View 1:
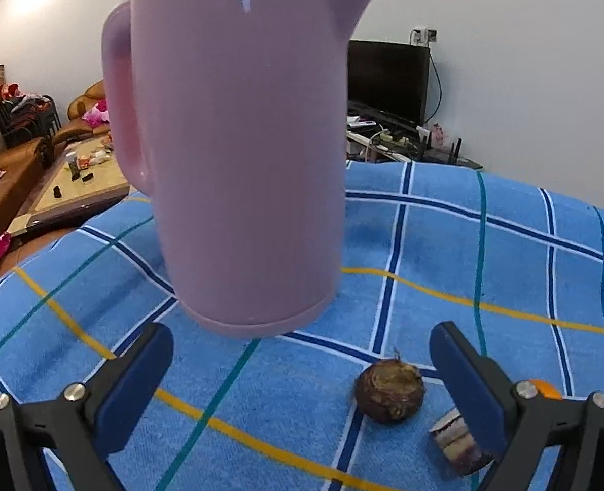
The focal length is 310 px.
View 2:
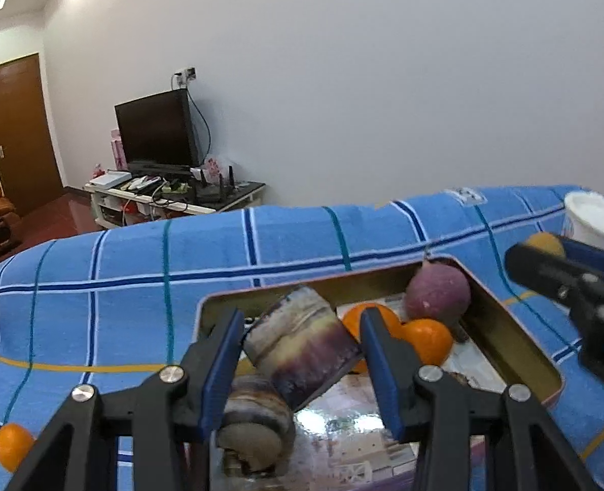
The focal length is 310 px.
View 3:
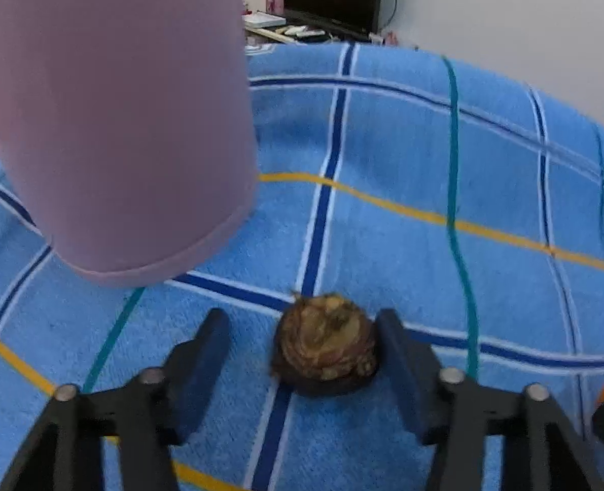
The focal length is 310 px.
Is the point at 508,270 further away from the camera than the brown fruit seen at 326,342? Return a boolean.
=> True
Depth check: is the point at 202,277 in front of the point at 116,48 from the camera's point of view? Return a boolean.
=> False
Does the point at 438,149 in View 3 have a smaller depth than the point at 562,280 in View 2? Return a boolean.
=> False
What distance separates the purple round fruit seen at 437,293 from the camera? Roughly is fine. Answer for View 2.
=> 200 millimeters.
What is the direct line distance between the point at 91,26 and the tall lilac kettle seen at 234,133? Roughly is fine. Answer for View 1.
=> 4225 millimeters.
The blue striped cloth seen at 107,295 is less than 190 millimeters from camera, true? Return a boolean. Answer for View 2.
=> False
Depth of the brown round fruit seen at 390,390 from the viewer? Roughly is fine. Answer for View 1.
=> 148 millimeters.
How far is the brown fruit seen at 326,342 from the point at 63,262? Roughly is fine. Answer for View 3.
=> 147 millimeters.
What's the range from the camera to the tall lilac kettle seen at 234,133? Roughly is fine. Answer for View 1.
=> 130 millimeters.
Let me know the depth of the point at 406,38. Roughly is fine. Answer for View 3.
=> 1241 millimeters.
